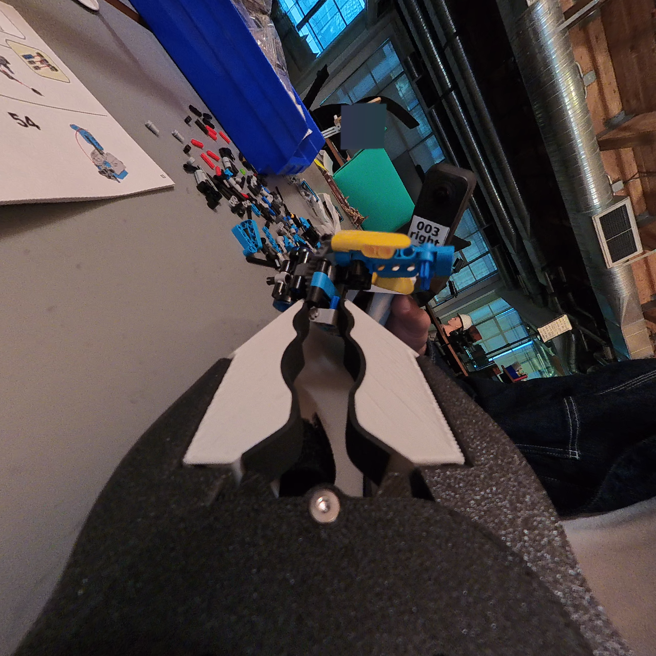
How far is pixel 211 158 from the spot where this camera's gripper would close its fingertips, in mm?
277

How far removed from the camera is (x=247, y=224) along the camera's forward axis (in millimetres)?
290

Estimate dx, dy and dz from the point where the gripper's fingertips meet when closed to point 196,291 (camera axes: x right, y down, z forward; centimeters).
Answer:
(-9.1, -1.1, 3.9)

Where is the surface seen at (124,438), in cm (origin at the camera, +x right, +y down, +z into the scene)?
(-8.4, 4.6, 11.4)

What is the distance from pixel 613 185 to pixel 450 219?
4699 mm

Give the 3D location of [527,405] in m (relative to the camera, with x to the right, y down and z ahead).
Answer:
(0.289, 0.111, 0.398)

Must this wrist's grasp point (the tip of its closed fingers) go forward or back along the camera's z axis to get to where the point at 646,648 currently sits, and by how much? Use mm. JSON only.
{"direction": "forward", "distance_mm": 59}

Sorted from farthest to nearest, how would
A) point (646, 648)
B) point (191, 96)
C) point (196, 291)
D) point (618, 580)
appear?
point (191, 96)
point (618, 580)
point (646, 648)
point (196, 291)

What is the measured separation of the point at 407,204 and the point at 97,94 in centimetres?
129.4

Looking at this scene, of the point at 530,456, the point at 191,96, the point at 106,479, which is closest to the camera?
the point at 106,479

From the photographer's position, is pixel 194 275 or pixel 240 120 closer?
pixel 194 275

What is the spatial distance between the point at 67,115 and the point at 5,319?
151 millimetres

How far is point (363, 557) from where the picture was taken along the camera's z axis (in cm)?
4.5

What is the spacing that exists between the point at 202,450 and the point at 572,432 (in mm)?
418

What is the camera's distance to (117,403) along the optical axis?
11.9cm

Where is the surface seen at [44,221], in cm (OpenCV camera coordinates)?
(-13.4, -5.1, 13.0)

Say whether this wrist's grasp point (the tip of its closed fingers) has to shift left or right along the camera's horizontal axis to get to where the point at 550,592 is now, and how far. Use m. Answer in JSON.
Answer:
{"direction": "right", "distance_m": 0.034}

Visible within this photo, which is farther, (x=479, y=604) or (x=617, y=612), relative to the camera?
(x=617, y=612)

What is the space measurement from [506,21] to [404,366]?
414.0cm

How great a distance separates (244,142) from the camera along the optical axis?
398mm

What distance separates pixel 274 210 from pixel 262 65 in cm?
17.0

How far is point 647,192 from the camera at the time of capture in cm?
315.9

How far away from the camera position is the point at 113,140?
19.3cm

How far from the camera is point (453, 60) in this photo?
416.6 cm

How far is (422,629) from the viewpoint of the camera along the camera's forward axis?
0.04 m

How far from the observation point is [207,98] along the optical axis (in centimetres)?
37.7

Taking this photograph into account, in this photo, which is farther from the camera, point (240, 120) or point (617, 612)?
point (240, 120)
